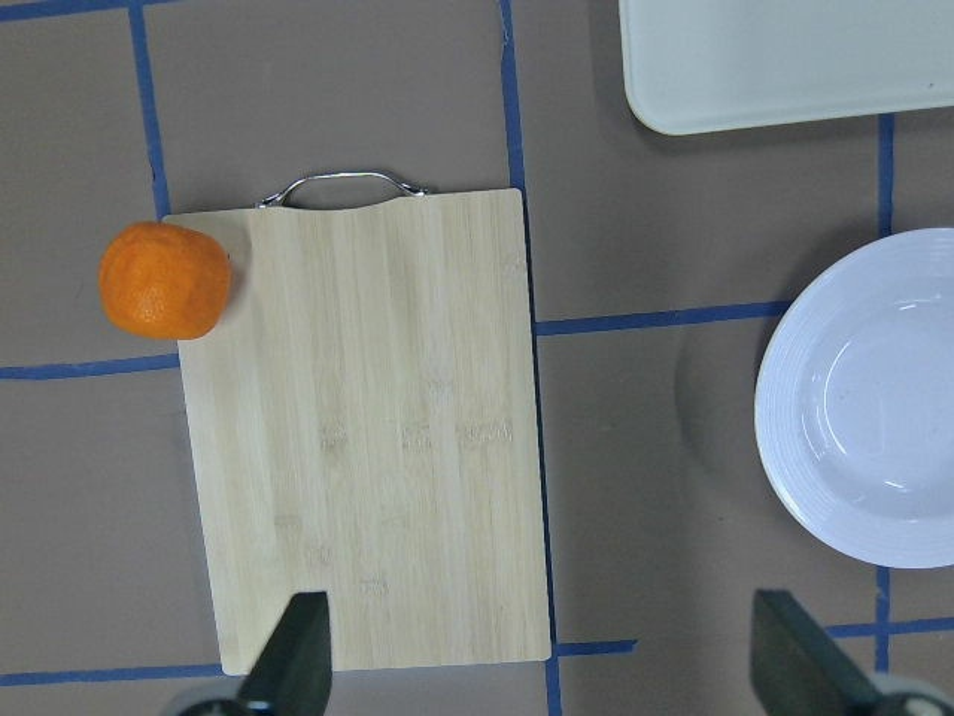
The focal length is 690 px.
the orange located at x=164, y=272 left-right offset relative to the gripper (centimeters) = 19.6 left
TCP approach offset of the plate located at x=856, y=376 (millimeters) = 314
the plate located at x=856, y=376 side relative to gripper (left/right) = right
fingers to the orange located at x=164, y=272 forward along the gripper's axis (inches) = 9.7
